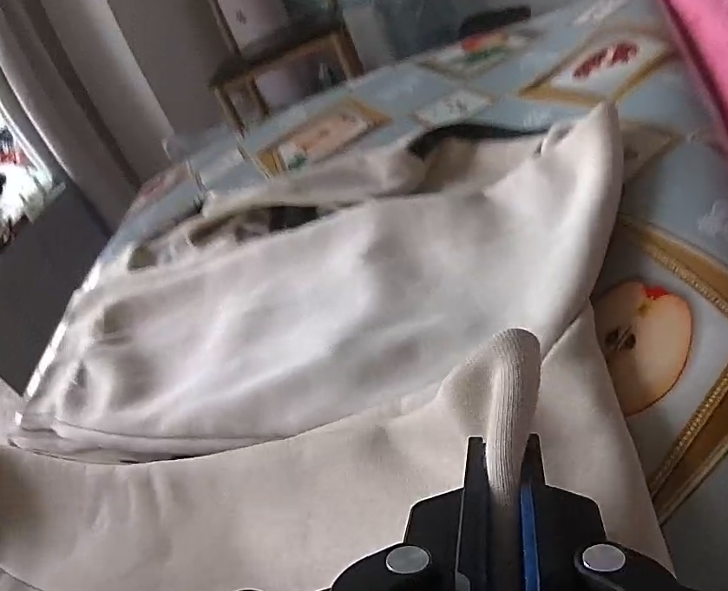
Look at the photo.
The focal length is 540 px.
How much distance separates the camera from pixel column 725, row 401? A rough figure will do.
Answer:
Looks like 16 cm.
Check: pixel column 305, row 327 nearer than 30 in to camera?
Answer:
Yes
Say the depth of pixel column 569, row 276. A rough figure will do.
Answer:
Approximately 22 cm.
